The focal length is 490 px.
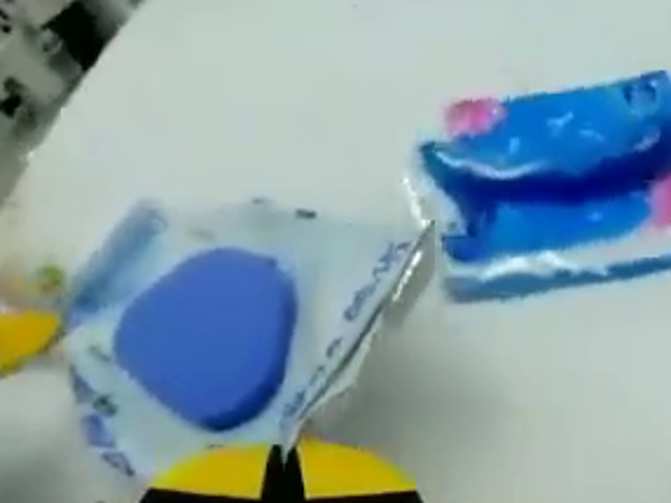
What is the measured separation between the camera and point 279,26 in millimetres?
459

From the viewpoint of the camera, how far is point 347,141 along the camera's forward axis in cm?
29.9

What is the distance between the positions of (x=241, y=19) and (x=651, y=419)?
21.68 inches

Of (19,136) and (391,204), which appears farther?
(19,136)

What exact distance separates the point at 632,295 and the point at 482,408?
0.073 meters

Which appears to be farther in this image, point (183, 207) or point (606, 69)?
point (183, 207)

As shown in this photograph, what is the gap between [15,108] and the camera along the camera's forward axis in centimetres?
331.8

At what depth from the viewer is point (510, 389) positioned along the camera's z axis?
0.566 feet

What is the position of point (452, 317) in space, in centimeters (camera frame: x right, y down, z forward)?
(4.9, 2.8, 20.2)

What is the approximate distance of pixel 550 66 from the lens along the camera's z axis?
255 millimetres

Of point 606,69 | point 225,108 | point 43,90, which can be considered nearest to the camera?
point 606,69

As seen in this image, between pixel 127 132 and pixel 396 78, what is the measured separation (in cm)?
31.4

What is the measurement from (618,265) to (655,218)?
0.028 meters

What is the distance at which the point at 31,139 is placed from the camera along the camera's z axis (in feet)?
10.151

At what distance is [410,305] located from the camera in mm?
214

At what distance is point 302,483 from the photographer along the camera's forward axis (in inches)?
3.61

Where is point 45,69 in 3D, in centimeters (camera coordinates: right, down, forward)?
(-217.9, -136.7, 308.5)

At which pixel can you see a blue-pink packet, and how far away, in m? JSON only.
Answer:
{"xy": [569, 183], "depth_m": 0.191}
